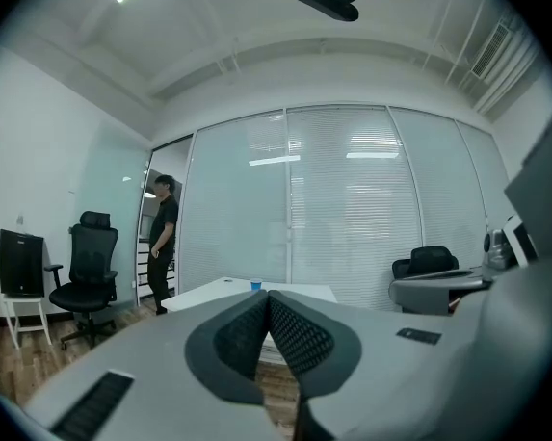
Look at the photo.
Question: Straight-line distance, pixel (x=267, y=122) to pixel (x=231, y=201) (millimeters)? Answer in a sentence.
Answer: My estimate is 810 mm.

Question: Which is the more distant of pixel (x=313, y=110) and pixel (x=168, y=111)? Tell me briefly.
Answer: Pixel (x=168, y=111).

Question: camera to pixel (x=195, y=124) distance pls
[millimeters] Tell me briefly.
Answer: Close to 1359 mm.

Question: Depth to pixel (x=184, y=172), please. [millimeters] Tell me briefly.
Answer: Depth: 1270 mm.

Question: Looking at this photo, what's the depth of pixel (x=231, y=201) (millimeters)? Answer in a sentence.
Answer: That's 1140 mm.

